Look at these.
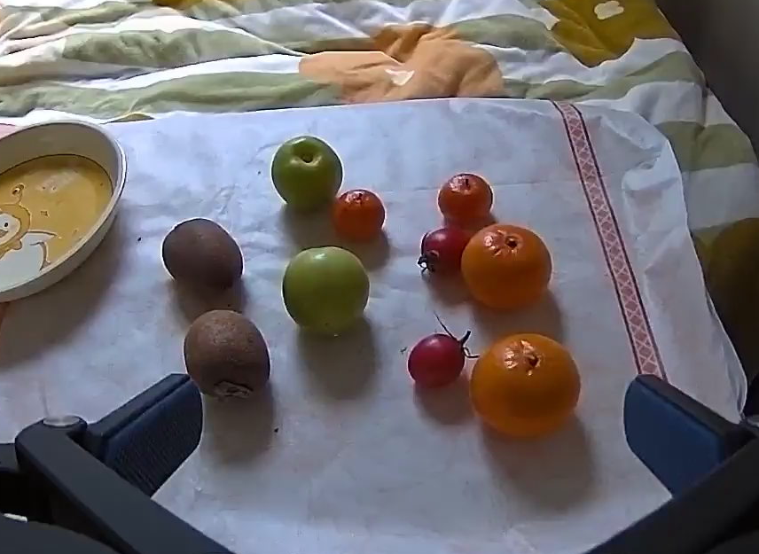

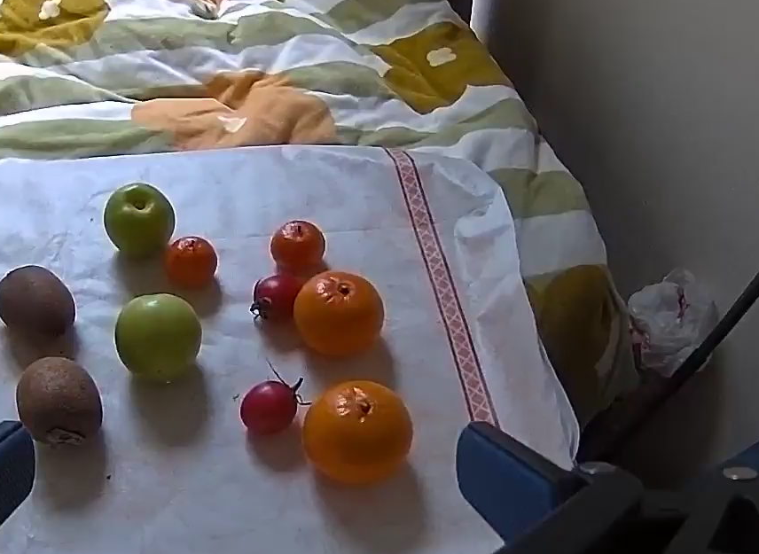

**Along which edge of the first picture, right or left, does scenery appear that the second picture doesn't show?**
Left

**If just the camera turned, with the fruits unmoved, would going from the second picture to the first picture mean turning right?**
No

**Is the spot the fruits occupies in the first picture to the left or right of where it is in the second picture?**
Right

